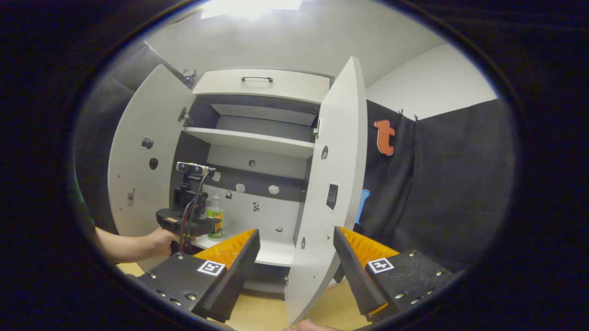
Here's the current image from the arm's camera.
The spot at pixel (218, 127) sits 0.640 m from the camera.
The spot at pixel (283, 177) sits 0.683 m from the camera.
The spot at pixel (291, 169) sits 0.687 m from the camera.
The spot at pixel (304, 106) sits 0.470 m from the camera.
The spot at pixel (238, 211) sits 0.651 m from the camera.
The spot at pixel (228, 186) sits 0.648 m from the camera.
